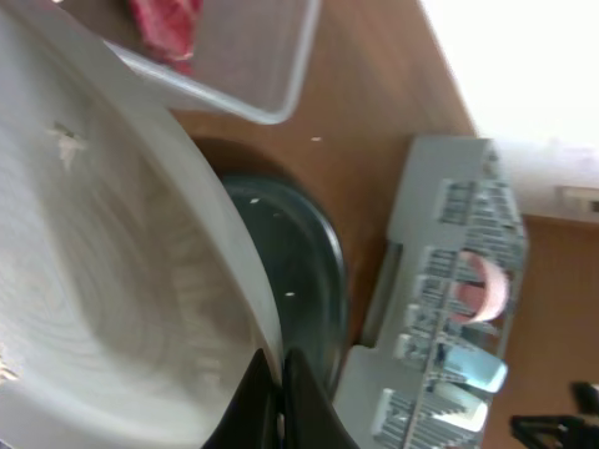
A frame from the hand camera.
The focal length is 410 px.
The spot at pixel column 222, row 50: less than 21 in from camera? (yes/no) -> yes
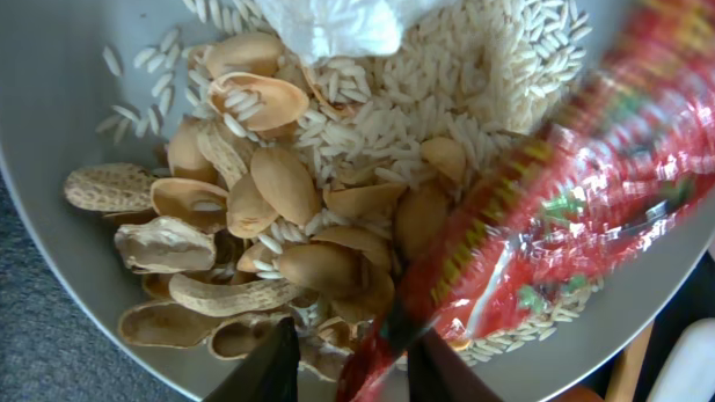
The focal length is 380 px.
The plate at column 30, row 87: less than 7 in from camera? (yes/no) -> yes
